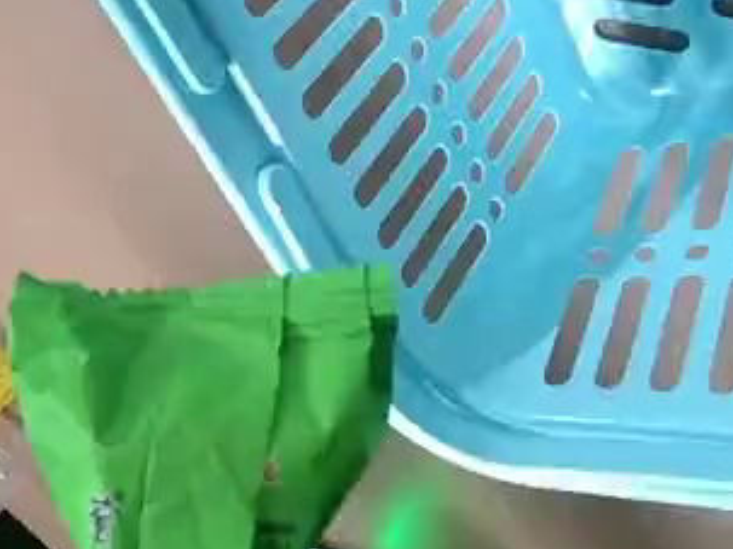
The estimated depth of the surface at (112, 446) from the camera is 4.9 inches.
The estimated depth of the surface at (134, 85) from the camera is 21.8 inches.
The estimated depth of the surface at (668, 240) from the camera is 13.8 inches.
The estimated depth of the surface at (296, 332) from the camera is 5.3 inches.
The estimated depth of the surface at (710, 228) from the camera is 13.7 inches.
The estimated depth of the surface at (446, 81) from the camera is 13.9 inches.
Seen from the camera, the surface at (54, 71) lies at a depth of 22.6 inches.
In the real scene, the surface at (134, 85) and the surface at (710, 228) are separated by 13.6 inches, point to point.
